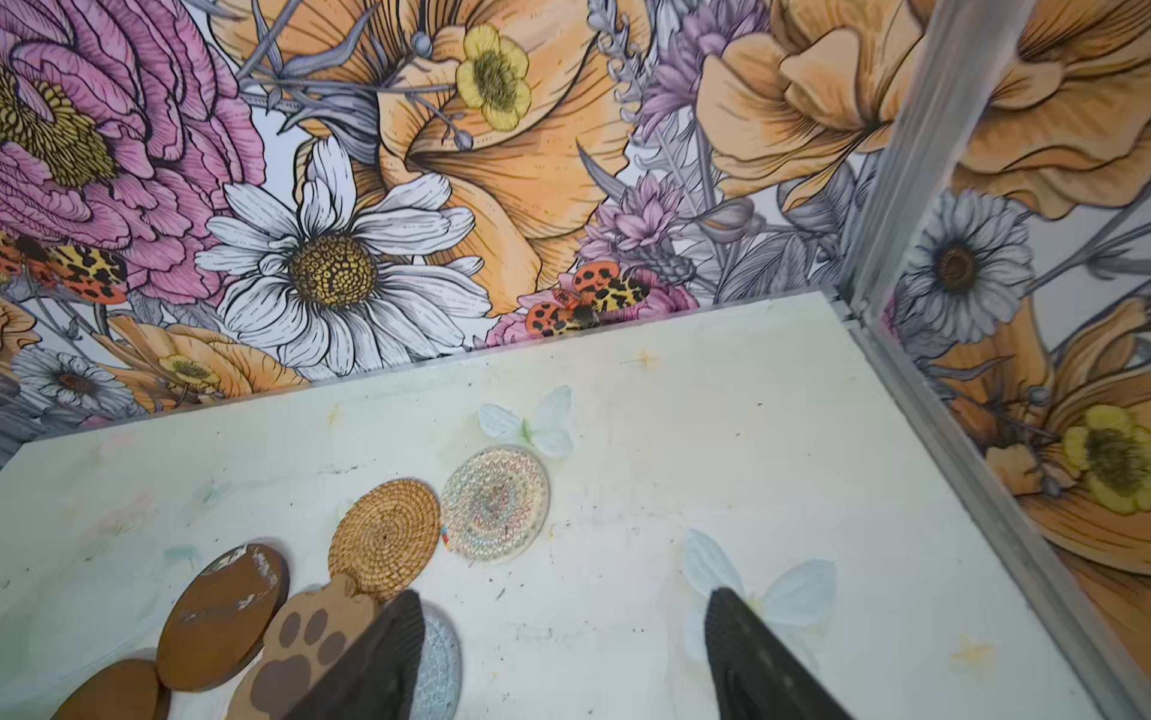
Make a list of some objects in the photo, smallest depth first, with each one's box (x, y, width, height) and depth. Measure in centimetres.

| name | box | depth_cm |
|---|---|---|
| gray round coaster | [411, 604, 51, 116] | 29.2 |
| brown paw print coaster | [225, 575, 151, 145] | 32.9 |
| brown round coaster | [156, 544, 133, 148] | 34.8 |
| woven wicker coaster | [443, 446, 106, 116] | 37.1 |
| woven wicker coaster | [329, 478, 112, 124] | 37.3 |

